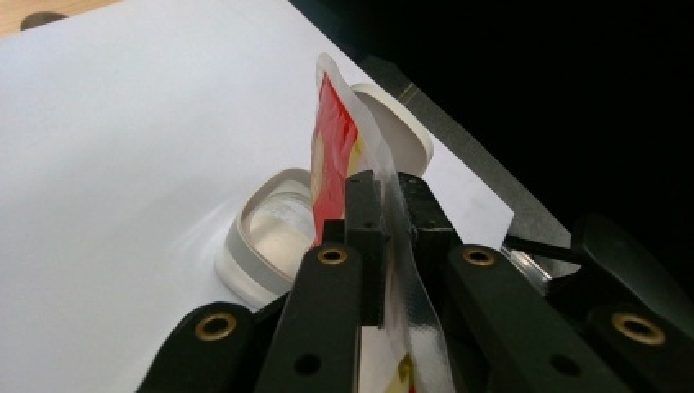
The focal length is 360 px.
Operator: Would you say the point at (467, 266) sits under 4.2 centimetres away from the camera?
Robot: nope
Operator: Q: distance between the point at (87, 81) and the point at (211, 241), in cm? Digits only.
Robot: 18
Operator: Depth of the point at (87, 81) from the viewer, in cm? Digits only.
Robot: 32
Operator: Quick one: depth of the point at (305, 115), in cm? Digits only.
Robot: 41
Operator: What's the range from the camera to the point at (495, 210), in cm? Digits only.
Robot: 48
